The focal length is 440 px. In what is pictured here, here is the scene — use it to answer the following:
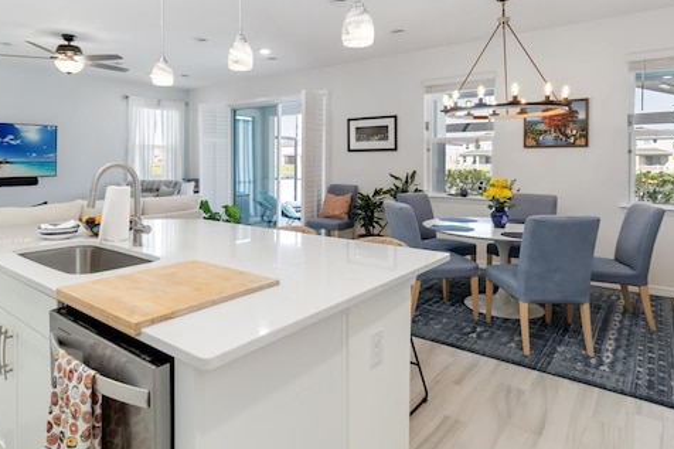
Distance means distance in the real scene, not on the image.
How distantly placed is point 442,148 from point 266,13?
112 inches

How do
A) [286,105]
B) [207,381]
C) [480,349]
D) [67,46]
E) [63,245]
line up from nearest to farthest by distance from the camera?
[207,381], [63,245], [480,349], [67,46], [286,105]

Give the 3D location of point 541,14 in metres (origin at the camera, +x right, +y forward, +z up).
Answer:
(1.93, 4.30, 2.00)

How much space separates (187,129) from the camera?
27.0 feet

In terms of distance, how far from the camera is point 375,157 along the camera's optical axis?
614 centimetres

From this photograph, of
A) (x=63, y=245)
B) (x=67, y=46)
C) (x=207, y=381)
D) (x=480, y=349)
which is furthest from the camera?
(x=67, y=46)

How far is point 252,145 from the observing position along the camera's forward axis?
26.3 ft

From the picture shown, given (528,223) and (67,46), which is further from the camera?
(67,46)

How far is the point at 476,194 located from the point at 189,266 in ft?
14.9

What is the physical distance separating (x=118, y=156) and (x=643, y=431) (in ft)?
24.3

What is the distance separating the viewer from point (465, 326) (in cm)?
357

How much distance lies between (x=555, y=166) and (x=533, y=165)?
219 millimetres

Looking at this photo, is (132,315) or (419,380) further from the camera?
(419,380)

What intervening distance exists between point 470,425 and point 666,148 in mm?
3732

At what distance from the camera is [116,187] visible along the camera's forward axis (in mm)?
2108

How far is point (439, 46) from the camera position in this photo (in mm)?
5373

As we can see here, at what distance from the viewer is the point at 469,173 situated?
18.4ft

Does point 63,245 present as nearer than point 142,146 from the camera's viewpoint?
Yes

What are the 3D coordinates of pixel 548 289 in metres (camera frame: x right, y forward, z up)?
(1.37, 3.08, -0.42)

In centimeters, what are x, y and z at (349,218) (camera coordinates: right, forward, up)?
(15, 615, 9)

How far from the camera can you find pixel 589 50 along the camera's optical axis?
15.0ft

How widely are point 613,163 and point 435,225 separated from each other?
6.71 ft

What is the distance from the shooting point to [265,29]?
4.49 m
